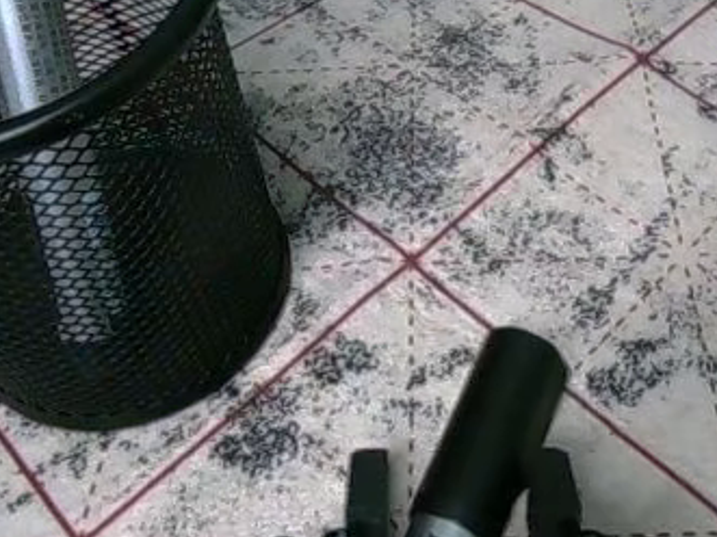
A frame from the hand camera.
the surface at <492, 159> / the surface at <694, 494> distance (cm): 10.4
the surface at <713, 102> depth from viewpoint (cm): 24.4
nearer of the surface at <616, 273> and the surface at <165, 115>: surface at <165, 115>
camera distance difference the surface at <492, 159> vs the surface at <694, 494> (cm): 5.7
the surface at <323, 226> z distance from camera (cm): 23.4
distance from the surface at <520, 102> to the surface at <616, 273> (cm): 6.5
